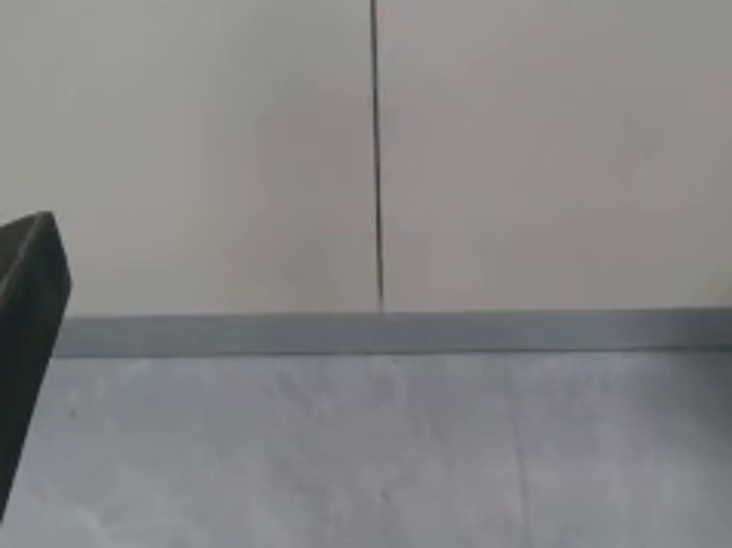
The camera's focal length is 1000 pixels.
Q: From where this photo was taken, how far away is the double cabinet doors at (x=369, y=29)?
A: 69.3 centimeters.
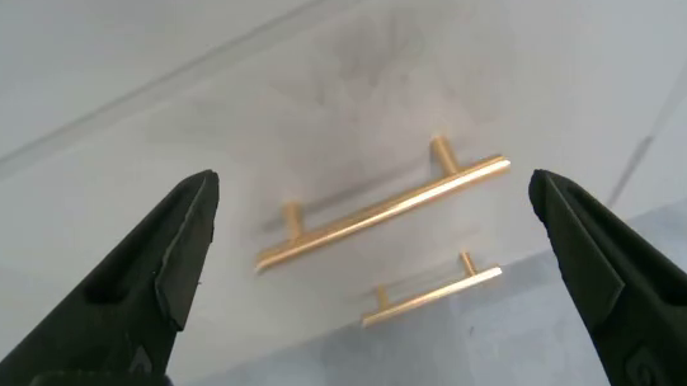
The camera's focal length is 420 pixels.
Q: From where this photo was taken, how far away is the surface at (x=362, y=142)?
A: 20.8 centimeters.
